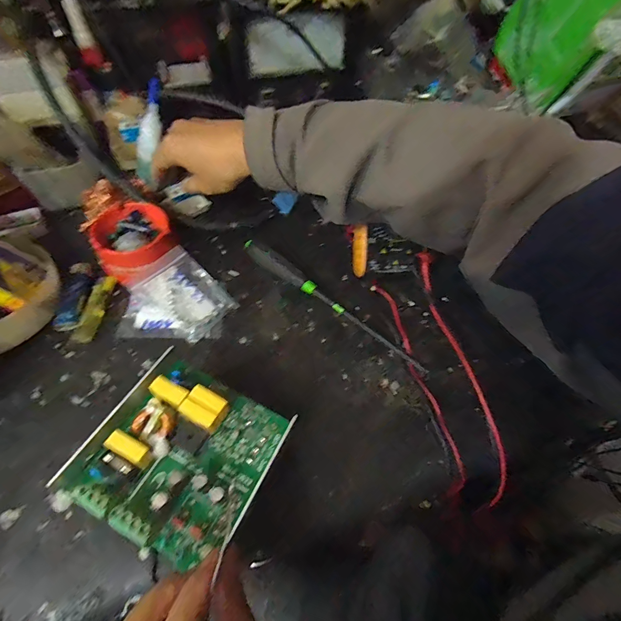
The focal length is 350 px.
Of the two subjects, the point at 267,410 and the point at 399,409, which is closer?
the point at 267,410

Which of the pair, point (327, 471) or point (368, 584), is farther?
point (368, 584)

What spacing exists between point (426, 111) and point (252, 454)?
0.263 metres

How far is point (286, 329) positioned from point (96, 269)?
0.227m

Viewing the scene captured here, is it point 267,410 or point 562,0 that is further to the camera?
point 562,0

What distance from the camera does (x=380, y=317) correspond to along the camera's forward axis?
14.70 inches

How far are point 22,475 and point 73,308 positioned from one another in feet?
0.520

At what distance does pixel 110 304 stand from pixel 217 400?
0.688ft

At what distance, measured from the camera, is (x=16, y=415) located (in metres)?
0.307

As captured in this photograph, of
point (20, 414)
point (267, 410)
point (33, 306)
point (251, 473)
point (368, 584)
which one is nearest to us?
point (251, 473)

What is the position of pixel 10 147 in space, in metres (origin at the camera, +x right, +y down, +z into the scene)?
(-0.331, -0.180, 0.384)

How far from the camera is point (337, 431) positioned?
0.323 m

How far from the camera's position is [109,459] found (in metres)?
0.225

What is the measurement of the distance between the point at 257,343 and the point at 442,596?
331 millimetres

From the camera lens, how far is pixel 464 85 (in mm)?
460

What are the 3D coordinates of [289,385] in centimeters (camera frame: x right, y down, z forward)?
(-2.0, 7.4, 34.0)

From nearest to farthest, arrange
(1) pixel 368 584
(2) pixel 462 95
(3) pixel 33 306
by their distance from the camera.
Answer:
1. (3) pixel 33 306
2. (1) pixel 368 584
3. (2) pixel 462 95

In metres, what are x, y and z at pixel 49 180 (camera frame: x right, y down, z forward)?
(-0.307, -0.153, 0.408)

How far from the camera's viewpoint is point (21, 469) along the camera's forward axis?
0.923ft

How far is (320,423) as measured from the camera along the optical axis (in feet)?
1.064

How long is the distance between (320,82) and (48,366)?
0.494 m

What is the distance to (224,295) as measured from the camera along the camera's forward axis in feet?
1.231

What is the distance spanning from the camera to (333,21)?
0.442 m
